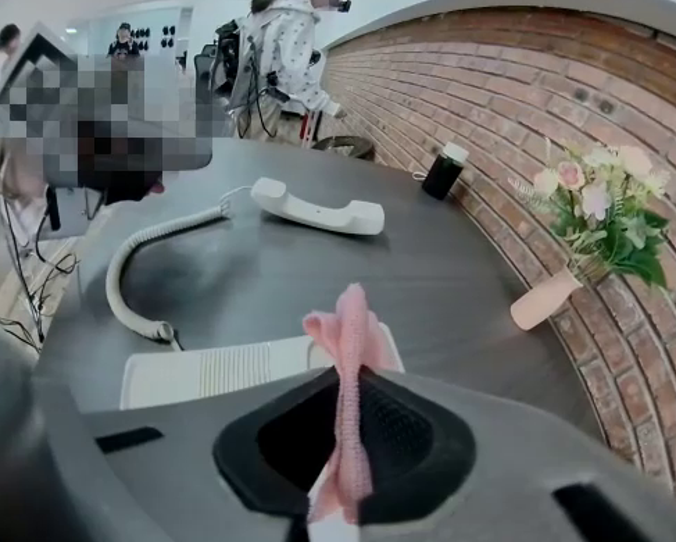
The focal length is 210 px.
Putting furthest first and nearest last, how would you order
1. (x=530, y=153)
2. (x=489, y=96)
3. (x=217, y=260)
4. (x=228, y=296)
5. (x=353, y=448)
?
(x=489, y=96) > (x=530, y=153) > (x=217, y=260) > (x=228, y=296) > (x=353, y=448)

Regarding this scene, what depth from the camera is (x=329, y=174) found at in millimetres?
462

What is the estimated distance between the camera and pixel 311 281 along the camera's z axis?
0.249 meters

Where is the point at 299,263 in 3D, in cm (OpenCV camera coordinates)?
(-4.9, -1.0, 26.2)

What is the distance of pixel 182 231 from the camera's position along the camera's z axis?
0.787 ft

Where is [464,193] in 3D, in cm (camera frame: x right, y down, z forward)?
(40.0, -24.4, 57.1)

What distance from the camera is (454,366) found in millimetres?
219

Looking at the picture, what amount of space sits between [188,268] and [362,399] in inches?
8.88

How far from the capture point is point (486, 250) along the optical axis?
43.8 cm

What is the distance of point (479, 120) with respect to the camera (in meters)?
0.478

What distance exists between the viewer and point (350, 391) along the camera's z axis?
0.099 meters

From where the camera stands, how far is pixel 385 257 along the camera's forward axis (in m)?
0.315

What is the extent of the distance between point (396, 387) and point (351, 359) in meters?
0.029

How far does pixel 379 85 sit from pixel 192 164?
1.486m

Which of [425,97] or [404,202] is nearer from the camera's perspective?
[404,202]

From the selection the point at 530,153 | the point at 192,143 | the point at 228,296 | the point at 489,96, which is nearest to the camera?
the point at 192,143

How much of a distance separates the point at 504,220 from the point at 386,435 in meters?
0.598

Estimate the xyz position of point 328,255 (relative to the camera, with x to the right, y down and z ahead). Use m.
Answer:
(-0.014, -0.022, 0.286)

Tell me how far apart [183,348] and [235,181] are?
11.97 inches

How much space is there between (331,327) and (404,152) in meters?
0.994

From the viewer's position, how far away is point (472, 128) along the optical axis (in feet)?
1.667

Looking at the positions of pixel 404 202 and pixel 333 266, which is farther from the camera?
pixel 404 202

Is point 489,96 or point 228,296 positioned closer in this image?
point 228,296
